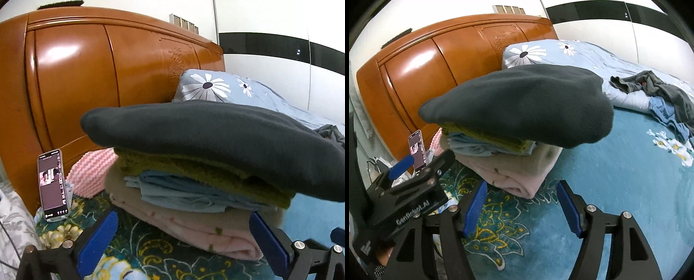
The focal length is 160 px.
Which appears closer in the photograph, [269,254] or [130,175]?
[269,254]

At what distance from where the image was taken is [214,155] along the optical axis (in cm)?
14.8

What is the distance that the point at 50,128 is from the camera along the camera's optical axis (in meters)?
0.350

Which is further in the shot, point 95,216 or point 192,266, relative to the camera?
point 95,216

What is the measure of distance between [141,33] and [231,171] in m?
0.647

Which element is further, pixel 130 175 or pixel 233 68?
pixel 233 68

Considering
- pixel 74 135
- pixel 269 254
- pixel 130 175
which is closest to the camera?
pixel 269 254

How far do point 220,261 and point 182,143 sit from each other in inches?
7.32

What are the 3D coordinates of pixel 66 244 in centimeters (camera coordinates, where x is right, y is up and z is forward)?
(-5.9, -5.3, 5.8)

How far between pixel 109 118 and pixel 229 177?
0.181 m

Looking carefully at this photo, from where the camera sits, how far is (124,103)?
54.6 centimetres

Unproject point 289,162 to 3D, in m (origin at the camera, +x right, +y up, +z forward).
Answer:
(0.109, -0.017, 0.118)

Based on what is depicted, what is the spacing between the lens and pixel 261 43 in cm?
130.0

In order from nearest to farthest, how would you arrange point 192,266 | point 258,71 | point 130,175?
point 192,266, point 130,175, point 258,71

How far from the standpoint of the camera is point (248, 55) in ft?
4.769

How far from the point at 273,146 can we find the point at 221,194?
10.1 centimetres

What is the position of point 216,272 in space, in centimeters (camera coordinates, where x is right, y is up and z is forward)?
(6.1, -18.6, 16.2)

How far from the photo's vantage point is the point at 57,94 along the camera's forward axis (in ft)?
1.133

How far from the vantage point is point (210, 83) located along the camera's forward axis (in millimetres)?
576

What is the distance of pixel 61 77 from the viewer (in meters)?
0.341

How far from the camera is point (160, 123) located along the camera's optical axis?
0.587 feet

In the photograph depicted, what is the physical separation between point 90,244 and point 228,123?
0.152 metres

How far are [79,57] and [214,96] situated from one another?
47.4 centimetres
